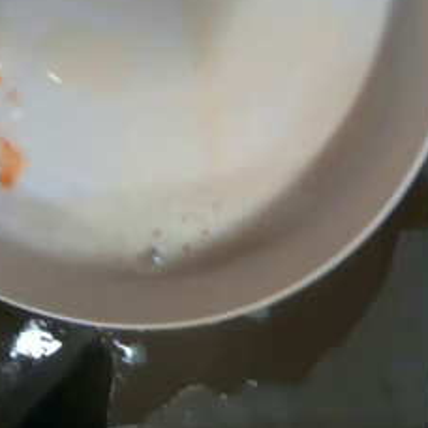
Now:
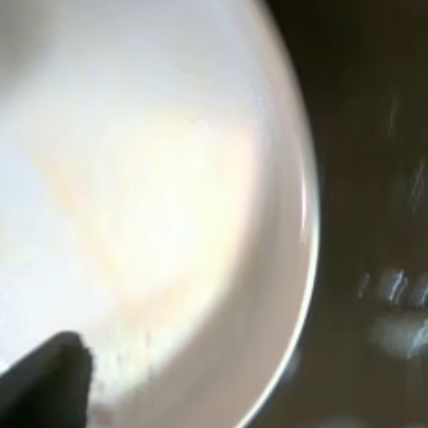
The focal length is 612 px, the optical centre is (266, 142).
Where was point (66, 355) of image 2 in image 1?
on the gripper
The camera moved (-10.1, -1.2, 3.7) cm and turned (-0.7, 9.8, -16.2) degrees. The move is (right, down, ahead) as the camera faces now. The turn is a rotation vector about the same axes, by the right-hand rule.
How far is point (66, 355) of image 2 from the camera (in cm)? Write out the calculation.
In image 1: it moves with the camera, so can't triangulate
Estimated depth: about 8.6 cm
